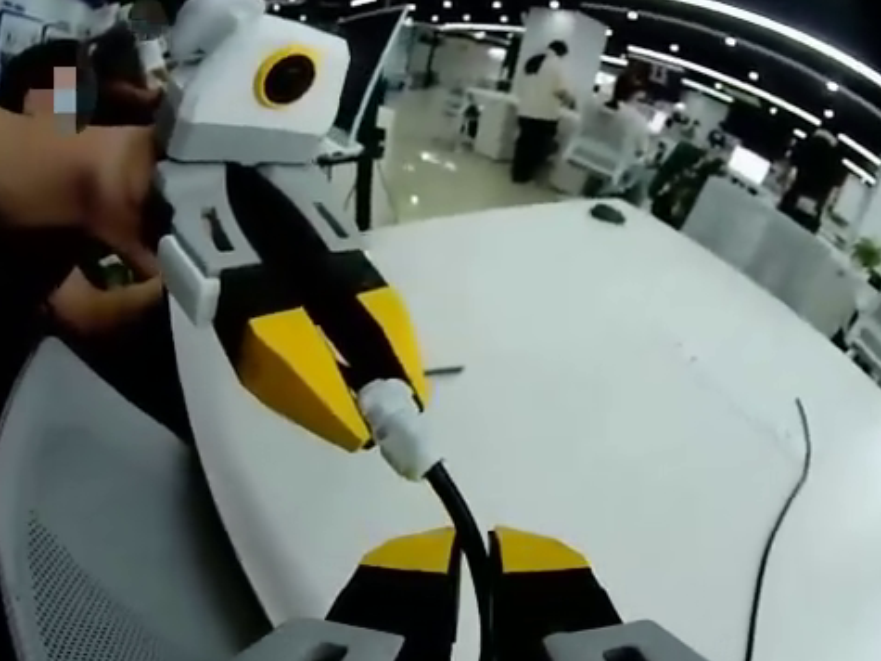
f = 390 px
- the gland est. width: 0.016 metres
